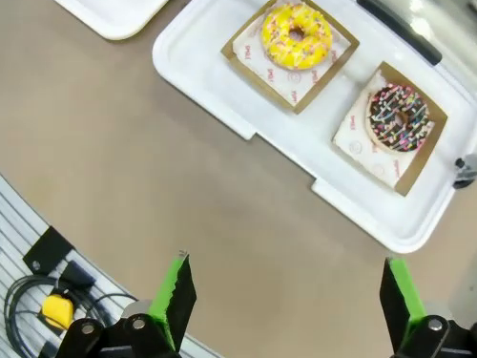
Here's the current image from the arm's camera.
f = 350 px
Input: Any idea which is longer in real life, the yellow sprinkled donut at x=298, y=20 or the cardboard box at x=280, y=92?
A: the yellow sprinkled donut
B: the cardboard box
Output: B: the cardboard box
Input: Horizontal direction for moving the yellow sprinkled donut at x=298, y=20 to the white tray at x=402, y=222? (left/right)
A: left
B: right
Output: B: right
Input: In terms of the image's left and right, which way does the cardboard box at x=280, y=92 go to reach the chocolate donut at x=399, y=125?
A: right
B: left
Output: A: right
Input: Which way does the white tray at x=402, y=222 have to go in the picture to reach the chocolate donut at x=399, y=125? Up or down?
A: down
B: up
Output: B: up
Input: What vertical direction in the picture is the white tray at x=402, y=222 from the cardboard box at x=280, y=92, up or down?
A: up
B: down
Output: B: down
